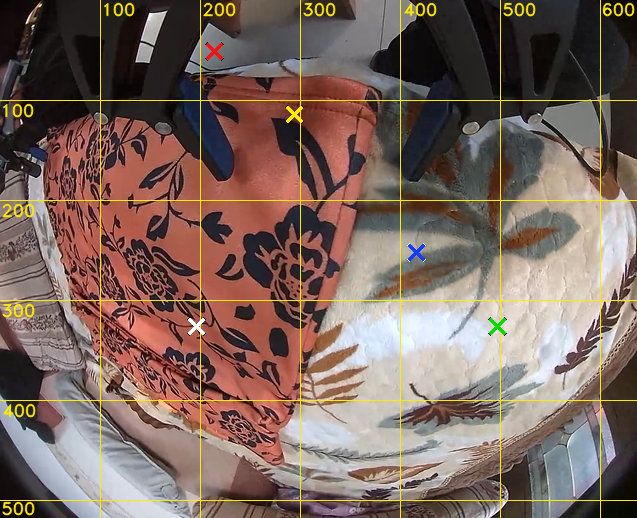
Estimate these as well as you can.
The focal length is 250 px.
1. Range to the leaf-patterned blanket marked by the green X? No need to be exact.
12 centimetres.
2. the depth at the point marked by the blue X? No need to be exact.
12 centimetres.
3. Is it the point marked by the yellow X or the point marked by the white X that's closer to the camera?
The point marked by the yellow X.
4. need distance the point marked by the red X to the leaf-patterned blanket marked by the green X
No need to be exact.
83 centimetres.
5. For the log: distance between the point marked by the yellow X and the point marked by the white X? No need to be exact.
18 centimetres.
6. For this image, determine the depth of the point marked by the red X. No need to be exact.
50 centimetres.
